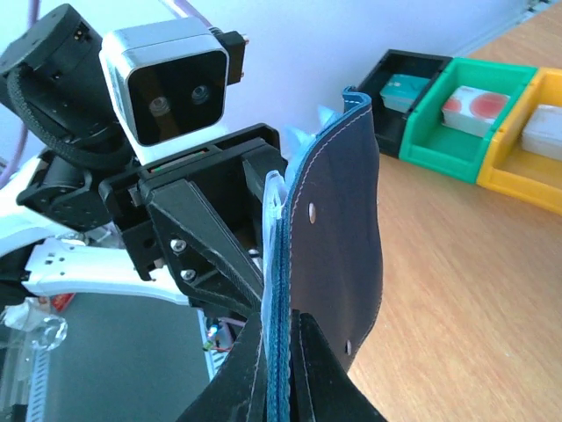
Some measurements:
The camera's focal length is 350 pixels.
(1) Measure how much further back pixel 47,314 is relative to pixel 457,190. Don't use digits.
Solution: nineteen centimetres
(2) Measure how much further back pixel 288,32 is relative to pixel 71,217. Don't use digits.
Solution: thirty centimetres
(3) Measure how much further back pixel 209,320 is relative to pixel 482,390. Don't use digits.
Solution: nineteen centimetres
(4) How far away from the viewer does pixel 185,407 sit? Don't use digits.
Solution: fifty-one centimetres
